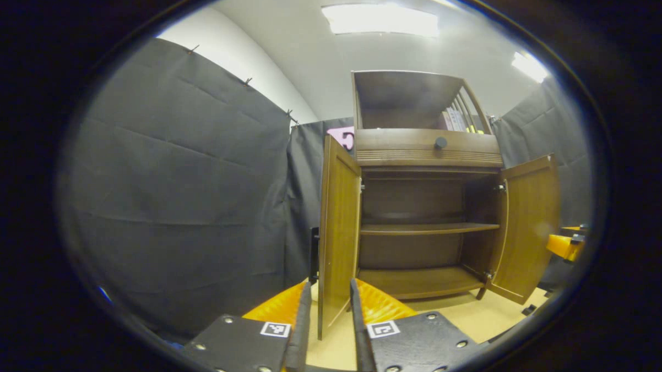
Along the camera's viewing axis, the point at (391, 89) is 81 centimetres out.
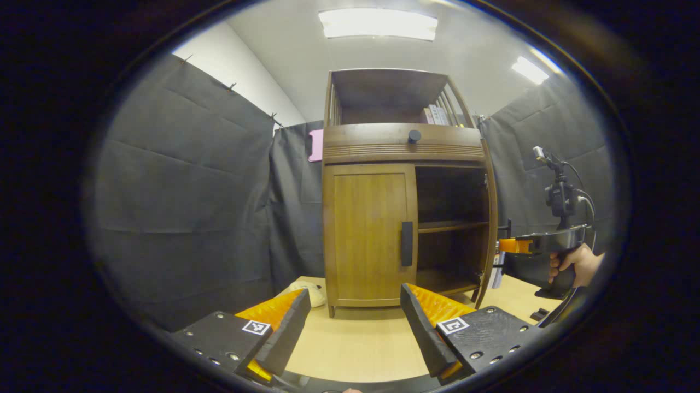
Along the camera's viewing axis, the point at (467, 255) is 57 centimetres out.
